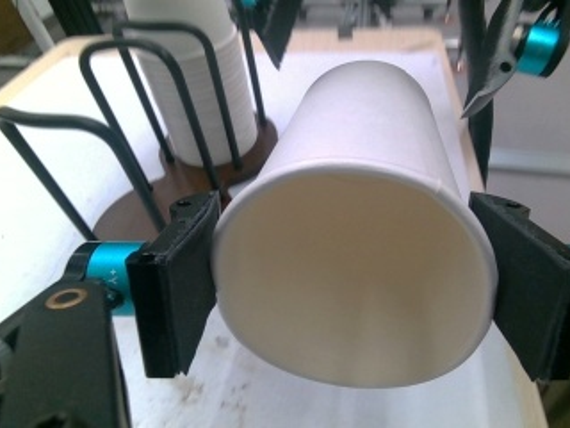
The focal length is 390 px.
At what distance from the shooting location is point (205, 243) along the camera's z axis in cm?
8.9

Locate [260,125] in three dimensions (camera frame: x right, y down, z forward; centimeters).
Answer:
(-2.2, -8.3, 36.4)

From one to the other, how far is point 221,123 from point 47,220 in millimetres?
167

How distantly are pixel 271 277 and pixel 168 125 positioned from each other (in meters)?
0.257

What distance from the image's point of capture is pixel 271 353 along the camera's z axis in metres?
0.097

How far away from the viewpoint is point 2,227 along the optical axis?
330 mm

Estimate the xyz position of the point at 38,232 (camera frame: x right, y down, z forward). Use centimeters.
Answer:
(-19.7, 1.5, 32.1)

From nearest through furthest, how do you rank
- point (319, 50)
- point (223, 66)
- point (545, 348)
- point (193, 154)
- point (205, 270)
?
point (545, 348), point (205, 270), point (223, 66), point (193, 154), point (319, 50)

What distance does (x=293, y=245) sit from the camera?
0.088 m

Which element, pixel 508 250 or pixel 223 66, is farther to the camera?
pixel 223 66

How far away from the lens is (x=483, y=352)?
0.209m

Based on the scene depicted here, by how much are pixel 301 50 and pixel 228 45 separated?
24.3cm

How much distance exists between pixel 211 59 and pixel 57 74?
0.379 m

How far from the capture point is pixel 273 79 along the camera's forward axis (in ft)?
1.474

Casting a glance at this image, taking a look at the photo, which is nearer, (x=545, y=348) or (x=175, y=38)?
(x=545, y=348)

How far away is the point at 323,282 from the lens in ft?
0.300

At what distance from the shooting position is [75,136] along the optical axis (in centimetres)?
41.3

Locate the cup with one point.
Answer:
(358,268)
